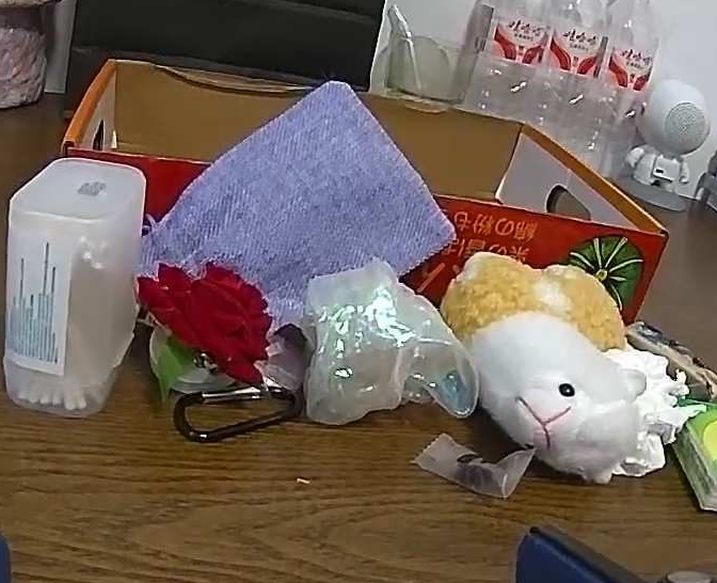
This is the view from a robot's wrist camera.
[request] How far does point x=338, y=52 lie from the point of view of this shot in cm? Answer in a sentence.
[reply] It's about 66.3 cm away.
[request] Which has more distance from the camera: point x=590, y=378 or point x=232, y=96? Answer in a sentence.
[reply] Point x=232, y=96 is deeper.
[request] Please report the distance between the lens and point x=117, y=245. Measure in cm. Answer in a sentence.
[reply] That's 28.3 cm.
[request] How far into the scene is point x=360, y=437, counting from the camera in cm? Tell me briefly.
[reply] Estimated at 32.6 cm.
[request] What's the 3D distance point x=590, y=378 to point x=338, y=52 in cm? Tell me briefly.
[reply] Somewhere around 43.3 cm.
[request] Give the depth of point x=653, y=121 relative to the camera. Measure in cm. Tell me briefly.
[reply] Looks like 79.8 cm.
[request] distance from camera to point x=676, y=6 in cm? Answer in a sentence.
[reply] The camera is 80.5 cm from point x=676, y=6.
